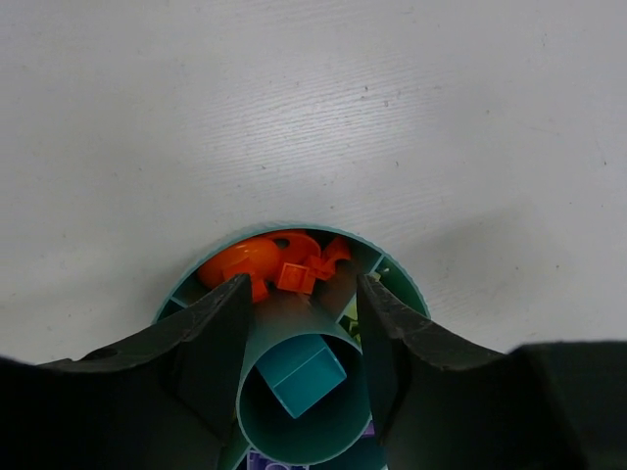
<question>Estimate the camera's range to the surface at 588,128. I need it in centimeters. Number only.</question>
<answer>32.2</answer>
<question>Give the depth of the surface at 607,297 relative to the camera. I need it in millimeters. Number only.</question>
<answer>343</answer>
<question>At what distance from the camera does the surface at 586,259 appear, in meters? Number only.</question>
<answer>0.334</answer>
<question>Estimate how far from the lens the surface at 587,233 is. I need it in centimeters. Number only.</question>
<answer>33.2</answer>
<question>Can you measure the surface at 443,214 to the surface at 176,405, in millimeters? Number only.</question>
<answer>265</answer>
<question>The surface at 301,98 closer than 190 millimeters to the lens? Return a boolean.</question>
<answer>False</answer>
